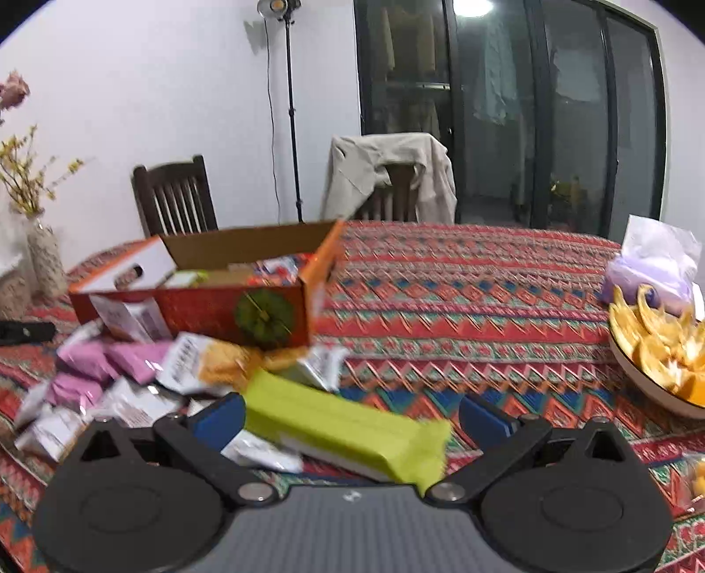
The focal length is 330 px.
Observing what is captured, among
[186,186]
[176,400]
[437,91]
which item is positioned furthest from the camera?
[437,91]

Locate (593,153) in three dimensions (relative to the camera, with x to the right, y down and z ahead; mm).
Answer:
(1627, -1126, 1572)

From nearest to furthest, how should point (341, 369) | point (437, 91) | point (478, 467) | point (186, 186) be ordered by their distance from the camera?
point (478, 467) < point (341, 369) < point (186, 186) < point (437, 91)

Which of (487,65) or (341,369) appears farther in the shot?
(487,65)

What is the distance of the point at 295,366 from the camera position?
23.9 cm

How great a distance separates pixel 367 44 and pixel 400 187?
3.842 ft

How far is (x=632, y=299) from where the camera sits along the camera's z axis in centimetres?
29.5

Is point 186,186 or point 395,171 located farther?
point 395,171

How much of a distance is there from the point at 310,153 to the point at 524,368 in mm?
1831

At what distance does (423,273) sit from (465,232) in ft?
0.85

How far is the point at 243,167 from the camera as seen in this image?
1472mm

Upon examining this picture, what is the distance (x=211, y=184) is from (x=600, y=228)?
2.45m

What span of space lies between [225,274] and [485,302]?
0.38 meters

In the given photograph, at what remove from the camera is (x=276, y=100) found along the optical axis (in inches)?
60.00

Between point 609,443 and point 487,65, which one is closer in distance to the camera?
point 609,443

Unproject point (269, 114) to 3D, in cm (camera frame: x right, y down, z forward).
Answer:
(-47.7, -114.3, 153.4)

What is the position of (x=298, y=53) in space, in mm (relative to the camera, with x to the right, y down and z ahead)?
(-324, -1533, 1411)

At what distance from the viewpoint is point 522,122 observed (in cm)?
178.7

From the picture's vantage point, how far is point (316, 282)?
11.99 inches

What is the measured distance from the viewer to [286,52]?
138.8cm

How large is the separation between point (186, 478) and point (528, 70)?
261.3 cm

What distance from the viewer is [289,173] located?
5.761ft

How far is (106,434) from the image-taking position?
67mm
